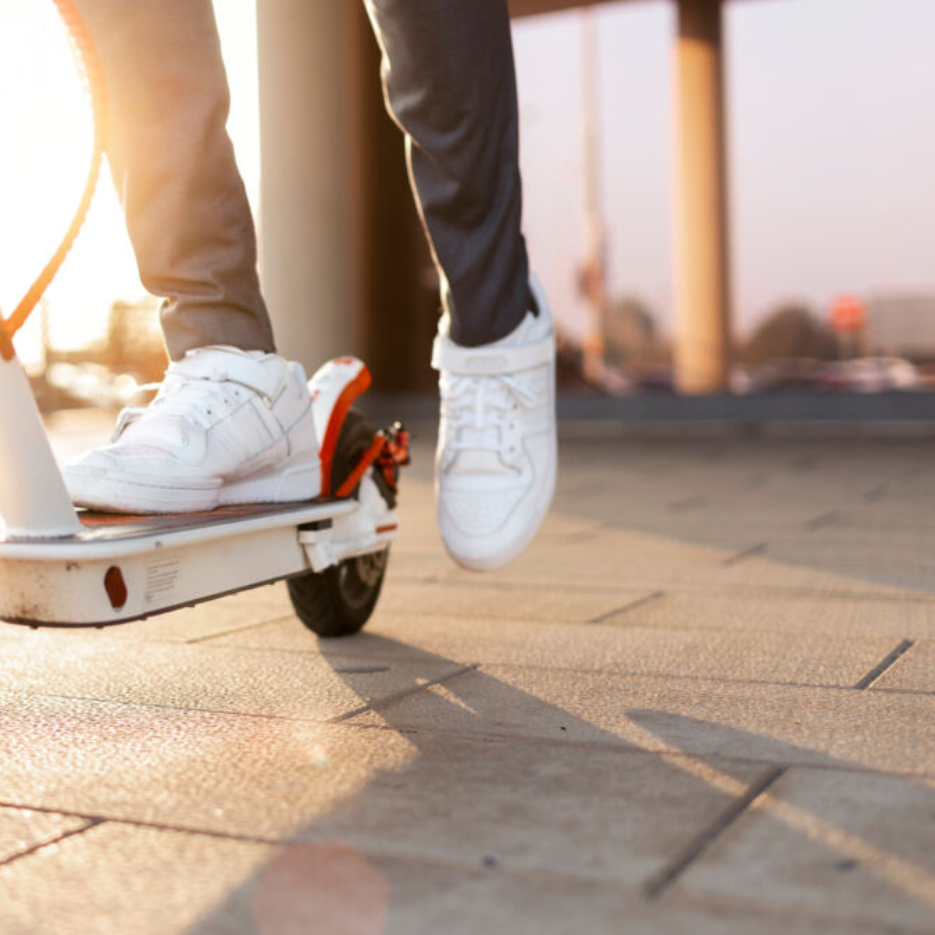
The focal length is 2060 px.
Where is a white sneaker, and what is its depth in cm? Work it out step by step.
Location: (495, 439)
Edge pixels: (482, 568), (535, 278)
Apparent size = sqrt((535 - 482)**2 + (568 - 278)**2) = 295 px
Real size ~ 22.1 cm
Distance from the camera = focal length * real size / apparent size = 2060 * 22.1 / 295 = 154.3 cm
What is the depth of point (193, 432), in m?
1.376
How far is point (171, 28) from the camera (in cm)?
141.3
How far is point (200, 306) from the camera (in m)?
1.471
